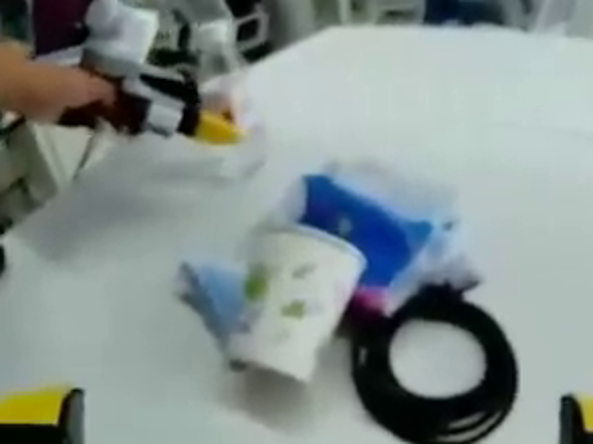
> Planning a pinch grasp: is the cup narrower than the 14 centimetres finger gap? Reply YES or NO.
YES
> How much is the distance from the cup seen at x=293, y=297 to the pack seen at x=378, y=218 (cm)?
10.4 centimetres
